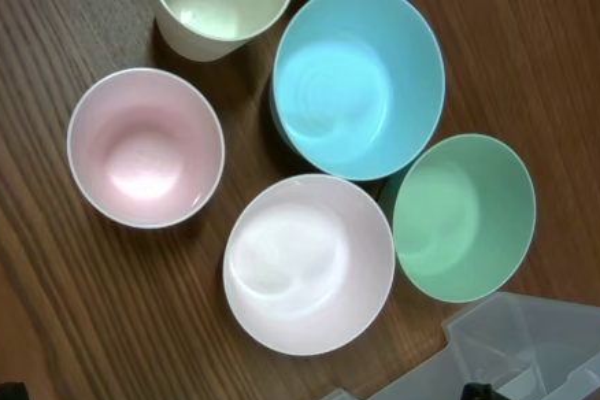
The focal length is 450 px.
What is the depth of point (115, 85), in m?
0.226
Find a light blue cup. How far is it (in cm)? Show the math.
Pixel: (359, 81)
Edges: (273, 90), (444, 90)
Apparent size = 444 - 273 = 171 px
True size: about 11.4 cm
Distance from the camera = focal length * true size / apparent size = 450 * 11.4 / 171 = 30.0 cm
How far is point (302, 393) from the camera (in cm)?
35.1
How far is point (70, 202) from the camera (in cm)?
29.1
